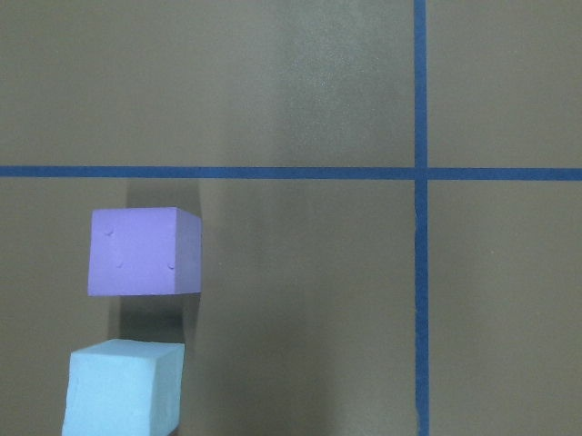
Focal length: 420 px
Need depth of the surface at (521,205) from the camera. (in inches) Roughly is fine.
13 in
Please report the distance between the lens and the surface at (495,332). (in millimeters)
317 mm
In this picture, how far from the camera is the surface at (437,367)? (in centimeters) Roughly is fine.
32 cm
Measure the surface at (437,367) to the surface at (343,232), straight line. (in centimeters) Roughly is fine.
12 cm
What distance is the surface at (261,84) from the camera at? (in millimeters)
360 mm
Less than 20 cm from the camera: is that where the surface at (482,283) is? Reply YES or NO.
NO
